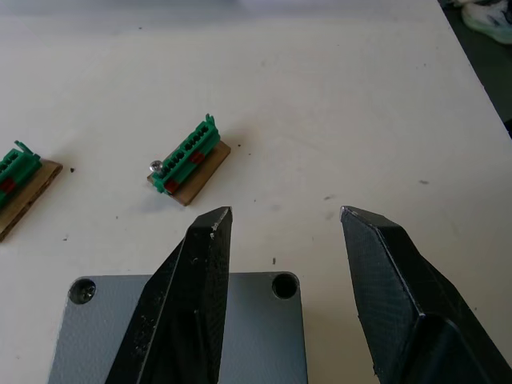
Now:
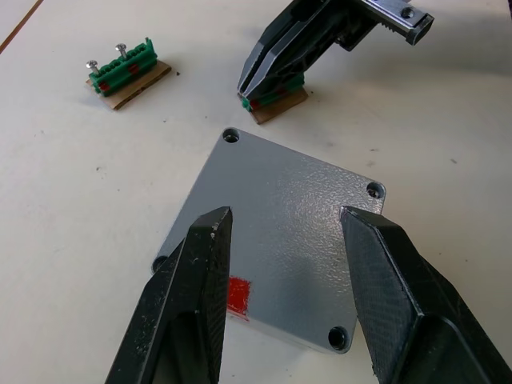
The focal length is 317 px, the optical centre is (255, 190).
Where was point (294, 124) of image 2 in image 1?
[225, 194]
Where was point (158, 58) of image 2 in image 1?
[43, 159]
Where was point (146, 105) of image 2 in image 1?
[38, 224]
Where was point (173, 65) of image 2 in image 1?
[63, 161]
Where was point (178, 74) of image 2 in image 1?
[72, 170]
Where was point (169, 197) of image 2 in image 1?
hidden
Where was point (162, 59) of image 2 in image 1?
[49, 158]
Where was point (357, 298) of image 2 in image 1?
on the gripper
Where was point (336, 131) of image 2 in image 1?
[278, 187]
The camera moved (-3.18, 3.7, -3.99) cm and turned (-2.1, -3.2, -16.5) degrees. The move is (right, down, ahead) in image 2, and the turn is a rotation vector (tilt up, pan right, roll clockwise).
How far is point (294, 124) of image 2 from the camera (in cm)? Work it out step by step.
Match in image 1: (225, 194)
Lens distortion: small
With the camera's turn undone = (225, 194) rotated by (2.1, 3.2, 16.5) degrees = (244, 176)
Disparity in y = 176 - 124 = 52 px
Pixels from centre = 176 - 190 = -14 px
Depth = (focal length · move down - pixels from centre · move ahead) / disparity = (317 · 3.7 - (-14) · (-3.99)) / 52 = (1172.9 - 55.86) / 52 = 1117.04 / 52 = 21.5 cm
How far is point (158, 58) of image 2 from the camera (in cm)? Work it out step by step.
Match in image 1: (43, 159)
Lens distortion: small
With the camera's turn undone = (43, 159) rotated by (2.1, 3.2, 16.5) degrees = (84, 94)
Disparity in x = 84 - 158 = -74 px
Pixels from centre = 84 - 255 = -171 px
Depth = (focal length · move right - pixels from centre · move ahead) / disparity = (317 · (-3.18) - (-171) · (-3.99)) / (-74) = (-1008.06 - 682.29) / (-74) = -1690.35 / (-74) = 22.8 cm
